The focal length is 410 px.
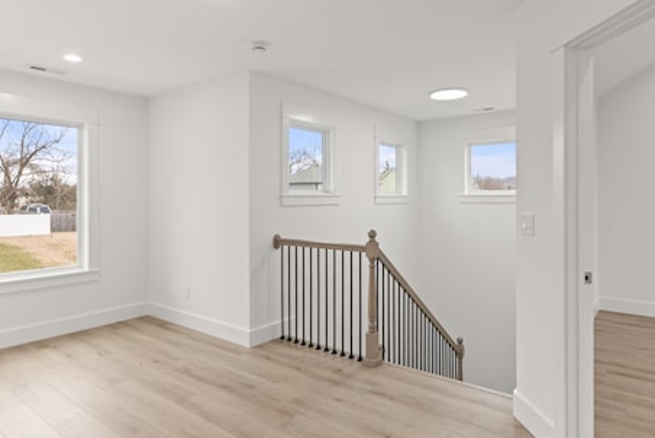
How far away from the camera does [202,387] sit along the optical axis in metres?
2.96

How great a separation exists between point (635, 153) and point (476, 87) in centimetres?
201

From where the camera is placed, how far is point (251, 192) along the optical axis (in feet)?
12.2

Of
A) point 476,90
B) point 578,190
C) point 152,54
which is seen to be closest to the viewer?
point 578,190

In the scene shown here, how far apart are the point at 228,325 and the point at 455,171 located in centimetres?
375

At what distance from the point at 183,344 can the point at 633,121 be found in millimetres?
5290

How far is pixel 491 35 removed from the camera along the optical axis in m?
2.83

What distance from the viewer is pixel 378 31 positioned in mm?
2792

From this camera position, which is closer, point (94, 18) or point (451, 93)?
point (94, 18)

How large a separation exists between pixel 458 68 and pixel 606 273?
3103 mm

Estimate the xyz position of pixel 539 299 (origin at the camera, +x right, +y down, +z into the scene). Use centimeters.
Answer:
(118, 44, 219)

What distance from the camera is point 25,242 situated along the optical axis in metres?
4.06

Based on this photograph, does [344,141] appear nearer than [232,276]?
No

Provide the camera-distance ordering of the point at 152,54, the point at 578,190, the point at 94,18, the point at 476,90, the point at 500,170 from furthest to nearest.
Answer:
1. the point at 500,170
2. the point at 476,90
3. the point at 152,54
4. the point at 94,18
5. the point at 578,190

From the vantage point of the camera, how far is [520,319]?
2.39 meters

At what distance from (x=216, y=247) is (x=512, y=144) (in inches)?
162

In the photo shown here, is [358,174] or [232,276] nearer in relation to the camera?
[232,276]

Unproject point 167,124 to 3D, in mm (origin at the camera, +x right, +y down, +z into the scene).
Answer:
(-1738, -1046, 4515)

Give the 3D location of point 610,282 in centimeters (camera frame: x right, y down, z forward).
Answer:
(334, 74, 462)

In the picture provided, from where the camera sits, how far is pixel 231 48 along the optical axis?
315cm

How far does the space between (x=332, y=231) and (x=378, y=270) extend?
1.02 m

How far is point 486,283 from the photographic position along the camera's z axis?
220 inches

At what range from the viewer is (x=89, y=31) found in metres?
2.85
